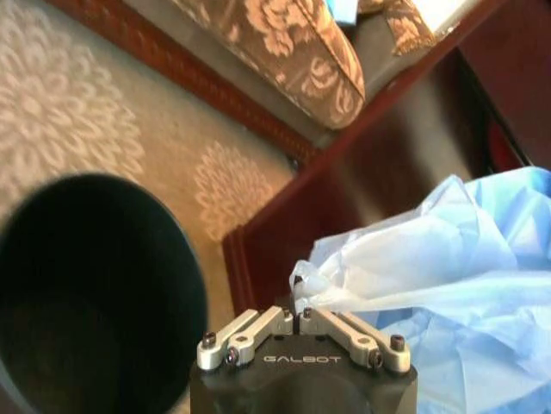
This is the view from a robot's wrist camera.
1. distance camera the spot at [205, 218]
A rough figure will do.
80 cm.
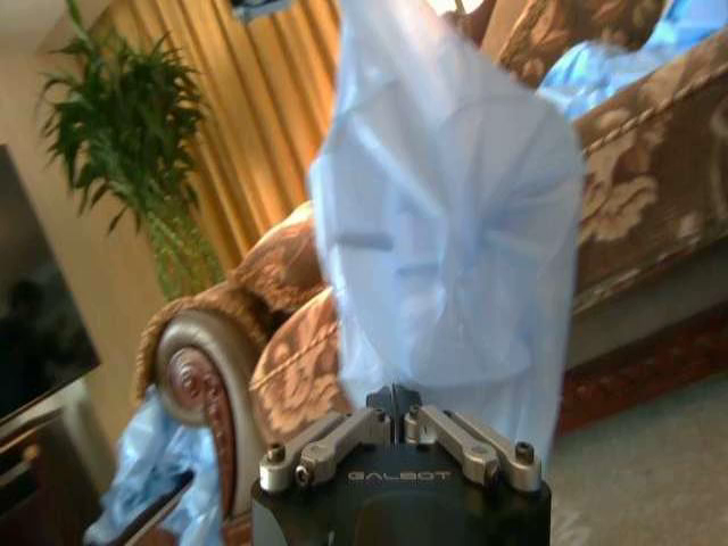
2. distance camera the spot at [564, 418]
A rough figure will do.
71 cm.
